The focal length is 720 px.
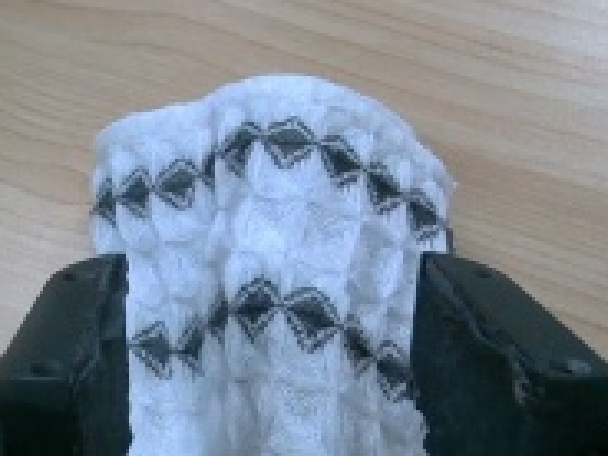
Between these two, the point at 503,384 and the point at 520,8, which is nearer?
the point at 503,384

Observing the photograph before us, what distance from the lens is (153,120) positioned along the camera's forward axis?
0.155 metres

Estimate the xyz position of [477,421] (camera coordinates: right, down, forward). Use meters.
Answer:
(0.019, 0.022, 0.083)

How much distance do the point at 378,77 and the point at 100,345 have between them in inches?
5.33

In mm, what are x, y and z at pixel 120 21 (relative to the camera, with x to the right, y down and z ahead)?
(-55, -62, 214)

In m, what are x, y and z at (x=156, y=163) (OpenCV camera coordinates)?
(-0.032, -0.014, 0.154)

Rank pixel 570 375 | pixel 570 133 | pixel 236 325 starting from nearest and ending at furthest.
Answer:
pixel 570 375
pixel 236 325
pixel 570 133

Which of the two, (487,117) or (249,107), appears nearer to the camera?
(249,107)

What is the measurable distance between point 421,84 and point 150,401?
0.108 m

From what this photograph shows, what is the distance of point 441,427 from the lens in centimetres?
9.1

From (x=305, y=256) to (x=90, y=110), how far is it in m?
0.110

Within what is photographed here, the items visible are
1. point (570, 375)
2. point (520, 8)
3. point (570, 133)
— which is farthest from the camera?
point (520, 8)

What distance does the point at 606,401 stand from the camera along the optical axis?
0.237 ft

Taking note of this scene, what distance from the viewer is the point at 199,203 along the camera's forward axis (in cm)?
14.8

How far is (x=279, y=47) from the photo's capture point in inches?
8.03

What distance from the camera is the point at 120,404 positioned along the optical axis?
0.085 m

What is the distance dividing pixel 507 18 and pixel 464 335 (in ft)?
0.457

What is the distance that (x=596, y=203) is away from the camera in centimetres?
17.3

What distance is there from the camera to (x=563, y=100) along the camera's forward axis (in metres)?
0.188

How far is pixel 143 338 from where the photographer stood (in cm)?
14.4

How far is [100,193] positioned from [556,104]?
113 mm

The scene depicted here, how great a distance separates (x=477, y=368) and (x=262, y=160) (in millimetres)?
65

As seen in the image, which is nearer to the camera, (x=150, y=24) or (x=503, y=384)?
(x=503, y=384)
